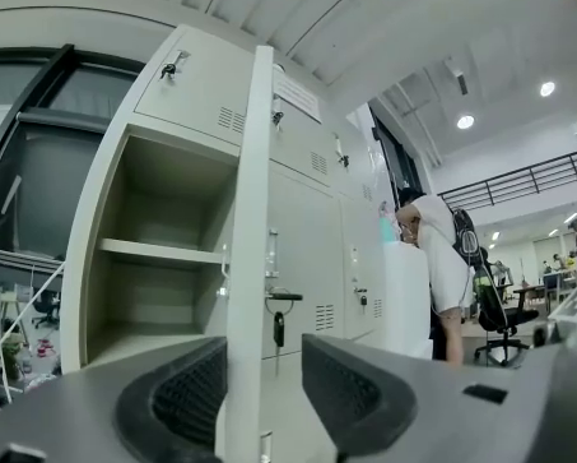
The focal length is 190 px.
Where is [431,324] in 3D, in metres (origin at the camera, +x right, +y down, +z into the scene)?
(0.947, 0.585, 1.038)

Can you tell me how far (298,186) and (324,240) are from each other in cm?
15.9

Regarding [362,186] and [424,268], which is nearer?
[362,186]

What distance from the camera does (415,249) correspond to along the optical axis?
0.900 meters

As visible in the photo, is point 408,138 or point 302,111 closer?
point 302,111

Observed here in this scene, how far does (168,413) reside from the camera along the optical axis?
0.152 feet

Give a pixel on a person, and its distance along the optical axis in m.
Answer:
(443, 277), 0.975 m

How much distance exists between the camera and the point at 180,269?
0.620m

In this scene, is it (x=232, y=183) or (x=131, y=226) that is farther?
(x=131, y=226)

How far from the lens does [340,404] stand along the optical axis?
7.0 centimetres

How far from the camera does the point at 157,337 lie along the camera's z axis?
0.381 meters

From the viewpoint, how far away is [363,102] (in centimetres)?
153.8

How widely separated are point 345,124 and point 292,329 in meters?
0.866

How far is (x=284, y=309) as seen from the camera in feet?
1.284

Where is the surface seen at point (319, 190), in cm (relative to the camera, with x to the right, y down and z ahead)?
(9.0, -11.9, 55.8)

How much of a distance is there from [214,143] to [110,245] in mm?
287

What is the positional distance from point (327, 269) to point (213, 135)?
16.87 inches

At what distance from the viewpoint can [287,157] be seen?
50.4 centimetres
